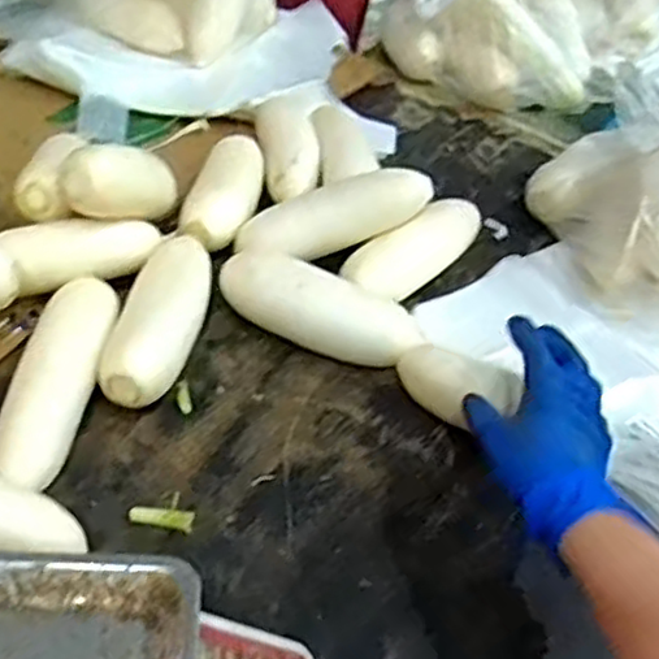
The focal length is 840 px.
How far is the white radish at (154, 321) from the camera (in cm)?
70.2
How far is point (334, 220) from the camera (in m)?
0.756
